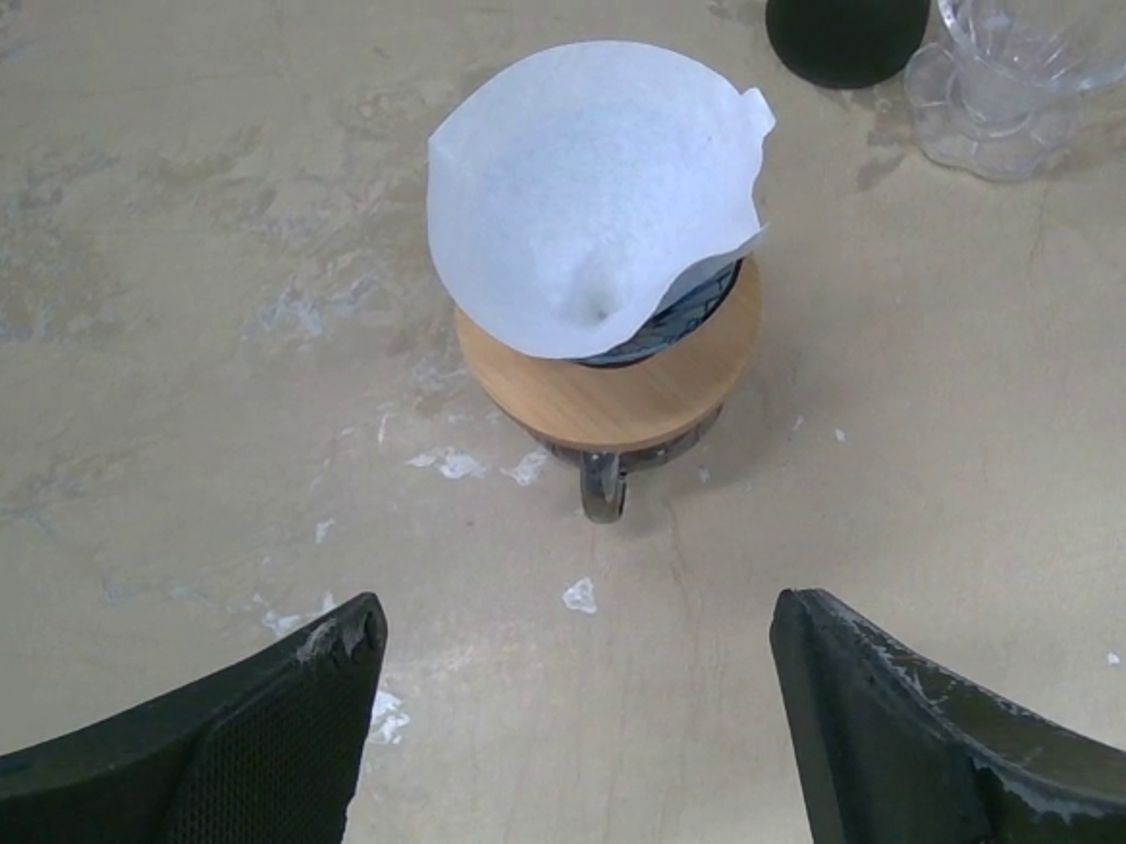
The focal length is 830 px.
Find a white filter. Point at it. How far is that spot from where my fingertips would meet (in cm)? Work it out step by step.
Where the fingertips would meet: pixel (595, 611), depth ≈ 14.8 cm
White filter: pixel (594, 155), depth ≈ 28.9 cm
Forward = object depth - fingertip depth = 28.9 - 14.8 = 14.1 cm
Right of the fingertips ≈ -0.8 cm
Down from the fingertips ≈ -13.5 cm
Straight-line distance = √(forward² + right² + down²) = √(14.1² + (-0.8)² + (-13.5)²) = 19.5 cm
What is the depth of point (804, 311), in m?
0.433
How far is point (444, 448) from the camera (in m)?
0.420
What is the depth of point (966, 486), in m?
0.409
